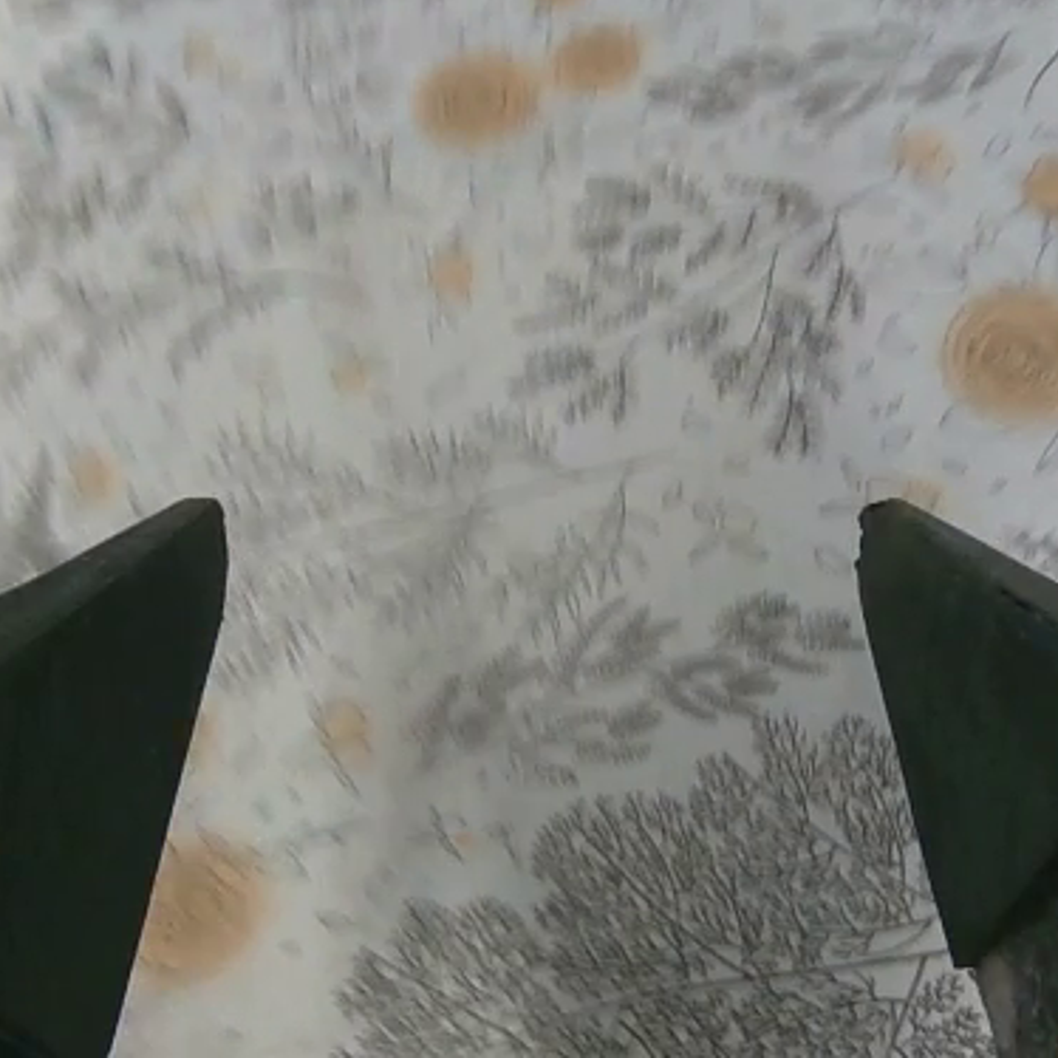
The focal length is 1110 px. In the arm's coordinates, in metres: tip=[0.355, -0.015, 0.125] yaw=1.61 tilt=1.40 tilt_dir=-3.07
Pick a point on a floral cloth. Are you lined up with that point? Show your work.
Floral cloth: at (530, 151)
Going straight down, the gripper lands at: (641, 734)
Gap right in the image ≈ -0.027 m
Gap up in the image ≈ 0.176 m
Image right, in the arm's axes = (cos(yaw), sin(yaw)) = (cos(1.61), sin(1.61)) = (-0.039, 0.999)
Image up, in the arm's axes = (-sin(yaw), cos(yaw)) = (-0.999, -0.039)
Move = gap right × image right + gap up × image up = -0.027 × (-0.039, 0.999) + 0.176 × (-0.999, -0.039) = (-0.175, -0.034) m
Target = tip + move = (0.355, -0.015) + (-0.175, -0.034) = (0.180, -0.049) m
Length of the move = √((-0.175)² + (-0.034)²) = 0.178 m
Lined up (within 0.02 m)? 0.178 ≥ 0.02, so no
